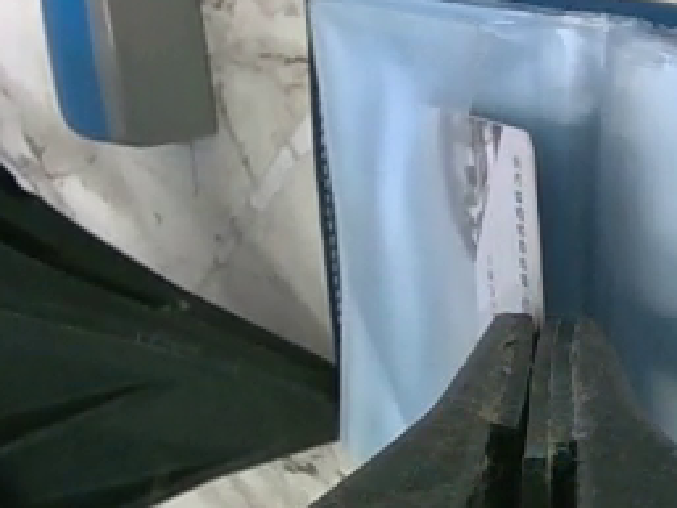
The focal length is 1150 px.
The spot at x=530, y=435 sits 10 cm from the camera.
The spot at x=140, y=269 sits 25 cm from the camera.
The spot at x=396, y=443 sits 10 cm from the camera.
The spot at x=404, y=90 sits 19 cm from the camera.
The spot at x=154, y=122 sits 27 cm from the camera.
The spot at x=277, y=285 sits 27 cm from the camera.
